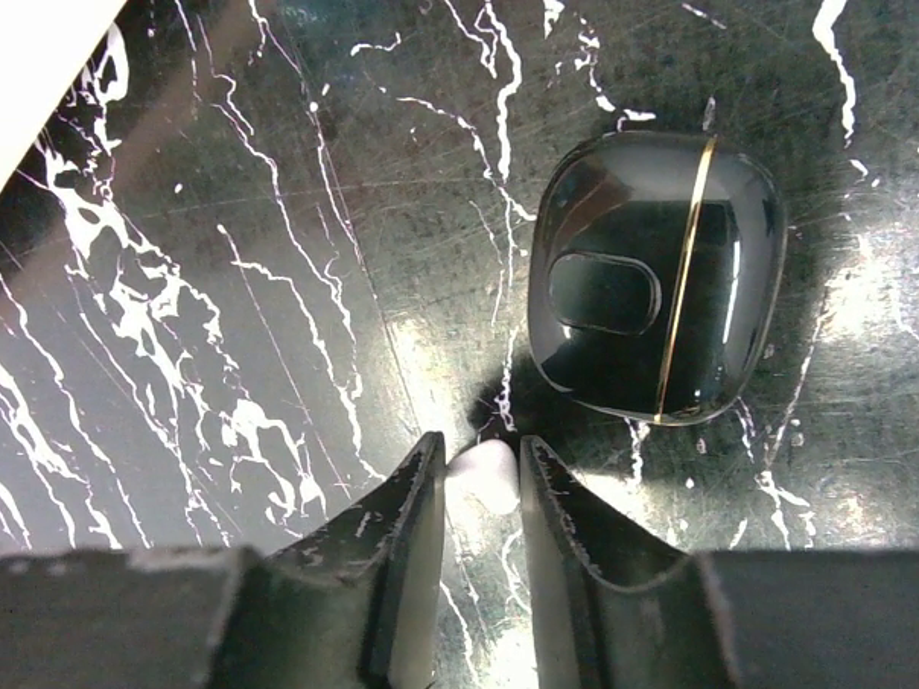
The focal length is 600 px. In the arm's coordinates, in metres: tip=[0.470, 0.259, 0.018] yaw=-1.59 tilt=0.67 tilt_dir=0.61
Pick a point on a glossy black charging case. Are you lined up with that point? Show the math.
Glossy black charging case: pixel (658, 254)
Where the gripper would land if lowered vertically: (491, 440)
Offset right in the picture ≈ 0.042 m
Offset up in the picture ≈ 0.054 m
Picture right, in the arm's axes = (cos(yaw), sin(yaw)) = (cos(-1.59), sin(-1.59)) = (-0.019, -1.000)
Picture up, in the arm's axes = (-sin(yaw), cos(yaw)) = (1.000, -0.019)
Move = offset right × picture right + offset up × picture up = 0.042 × (-0.019, -1.000) + 0.054 × (1.000, -0.019) = (0.053, -0.043) m
Target = tip + move = (0.470, 0.259) + (0.053, -0.043) = (0.523, 0.216) m
Distance to move = √(0.053² + (-0.043)²) = 0.068 m
Lined up (within 0.02 m)? 0.068 ≥ 0.02, so no
